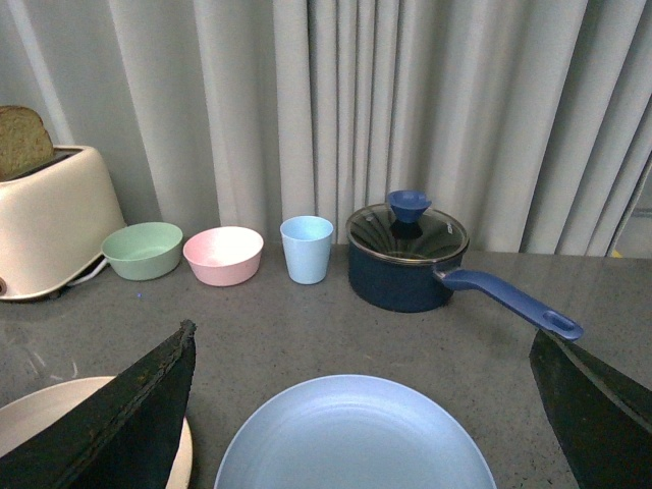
1. Estimate depth: the spot at x=168, y=220.
Roughly 0.703 m from the viewpoint.
2. Please report the distance between the lens and the spot at x=216, y=42.
Close to 0.536 m.
3. What is the distance between the camera and the spot at x=294, y=86?
The depth is 0.554 m.
4. Between the spot at x=256, y=45 and the spot at x=142, y=397, what's closest to the camera?
It looks like the spot at x=142, y=397 is nearer.
5. I want to know how far the spot at x=89, y=218 is from the camera.
Looks like 0.607 m.
6. At what distance from the camera does the spot at x=117, y=62 appear?
Approximately 0.592 m.
